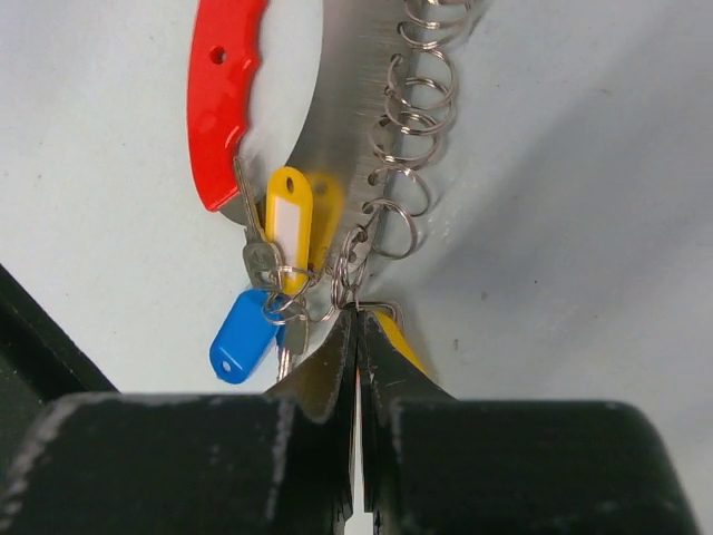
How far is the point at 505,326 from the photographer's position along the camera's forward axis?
0.152m

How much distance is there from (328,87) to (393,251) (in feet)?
0.207

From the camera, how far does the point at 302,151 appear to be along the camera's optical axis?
0.161 metres

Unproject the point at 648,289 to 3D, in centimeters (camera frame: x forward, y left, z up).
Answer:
(13.6, -9.1, -0.6)

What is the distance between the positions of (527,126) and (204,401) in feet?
0.450

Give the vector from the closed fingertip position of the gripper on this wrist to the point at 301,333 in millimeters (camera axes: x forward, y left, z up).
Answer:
(22, 22, -8)

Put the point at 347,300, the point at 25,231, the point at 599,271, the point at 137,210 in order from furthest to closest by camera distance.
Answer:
the point at 25,231
the point at 137,210
the point at 347,300
the point at 599,271

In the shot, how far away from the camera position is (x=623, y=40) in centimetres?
12.9

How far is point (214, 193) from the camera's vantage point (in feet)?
0.577

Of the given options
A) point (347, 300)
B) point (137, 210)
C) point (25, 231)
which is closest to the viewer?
point (347, 300)

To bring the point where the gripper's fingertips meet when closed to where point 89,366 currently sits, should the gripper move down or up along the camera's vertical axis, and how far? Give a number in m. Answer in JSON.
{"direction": "down", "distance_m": 0.035}

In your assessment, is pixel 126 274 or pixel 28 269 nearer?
pixel 126 274

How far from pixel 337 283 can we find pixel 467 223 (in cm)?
5.2

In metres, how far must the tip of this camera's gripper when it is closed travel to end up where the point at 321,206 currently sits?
0.043

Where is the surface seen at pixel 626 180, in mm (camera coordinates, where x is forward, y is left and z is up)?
(134, -82, 28)

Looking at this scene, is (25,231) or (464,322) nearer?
(464,322)

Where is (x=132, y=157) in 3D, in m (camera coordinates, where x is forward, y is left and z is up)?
(0.192, 0.102, 0.050)

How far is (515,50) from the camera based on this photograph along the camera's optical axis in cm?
13.9

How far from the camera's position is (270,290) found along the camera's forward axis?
0.166m

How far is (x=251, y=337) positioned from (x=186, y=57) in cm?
11.7

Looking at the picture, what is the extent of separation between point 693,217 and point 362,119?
108 mm

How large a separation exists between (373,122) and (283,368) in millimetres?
101

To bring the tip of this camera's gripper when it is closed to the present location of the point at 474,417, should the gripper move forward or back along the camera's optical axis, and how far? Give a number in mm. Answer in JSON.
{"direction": "back", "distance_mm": 116}

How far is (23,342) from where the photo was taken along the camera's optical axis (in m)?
0.243

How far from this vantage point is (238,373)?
18.1 cm

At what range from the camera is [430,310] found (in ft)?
0.523
